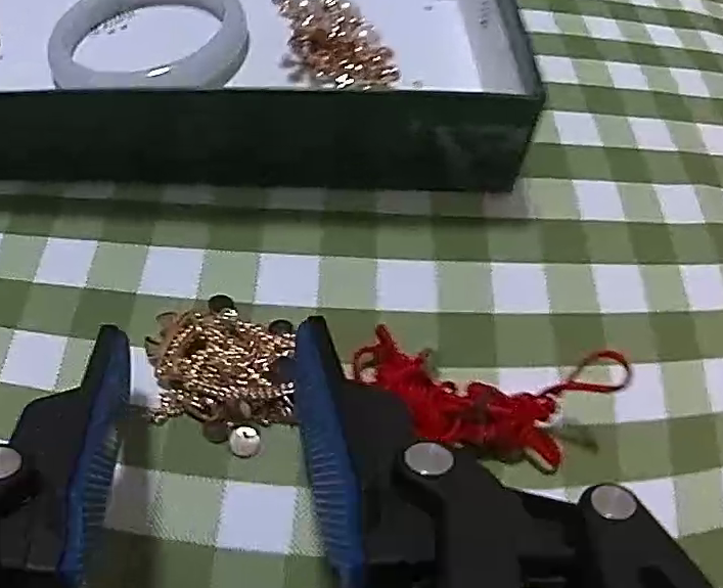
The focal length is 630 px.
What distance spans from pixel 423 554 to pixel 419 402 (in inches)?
2.18

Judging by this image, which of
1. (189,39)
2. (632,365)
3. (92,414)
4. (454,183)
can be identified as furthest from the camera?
(189,39)

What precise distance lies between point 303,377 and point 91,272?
71mm

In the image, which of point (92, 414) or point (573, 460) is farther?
point (573, 460)

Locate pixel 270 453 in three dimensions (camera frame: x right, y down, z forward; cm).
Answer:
(-1.8, 3.4, 13.0)

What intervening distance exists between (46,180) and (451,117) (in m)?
0.115

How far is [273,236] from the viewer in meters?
0.159

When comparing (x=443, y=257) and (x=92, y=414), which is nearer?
(x=92, y=414)

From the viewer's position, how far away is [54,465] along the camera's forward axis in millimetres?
78

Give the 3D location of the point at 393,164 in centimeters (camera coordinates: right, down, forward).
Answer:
(0.9, -3.3, 16.0)

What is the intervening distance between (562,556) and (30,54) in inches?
8.74

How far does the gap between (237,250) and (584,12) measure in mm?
172

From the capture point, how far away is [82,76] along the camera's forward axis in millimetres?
177

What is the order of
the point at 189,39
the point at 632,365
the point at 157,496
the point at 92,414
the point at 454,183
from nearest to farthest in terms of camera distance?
the point at 92,414, the point at 157,496, the point at 632,365, the point at 454,183, the point at 189,39

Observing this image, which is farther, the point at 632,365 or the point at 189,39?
the point at 189,39

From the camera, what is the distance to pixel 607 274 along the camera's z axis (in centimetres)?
15.9

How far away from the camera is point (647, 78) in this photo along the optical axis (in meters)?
0.204

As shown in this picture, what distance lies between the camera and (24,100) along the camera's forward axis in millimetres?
132

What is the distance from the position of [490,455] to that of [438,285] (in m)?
0.044

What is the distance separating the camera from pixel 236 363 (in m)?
0.134

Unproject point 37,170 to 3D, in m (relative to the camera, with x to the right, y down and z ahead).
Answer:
(-0.092, -0.034, 0.159)

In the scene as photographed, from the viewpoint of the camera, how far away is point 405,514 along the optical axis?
0.261 ft

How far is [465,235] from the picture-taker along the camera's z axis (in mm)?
163
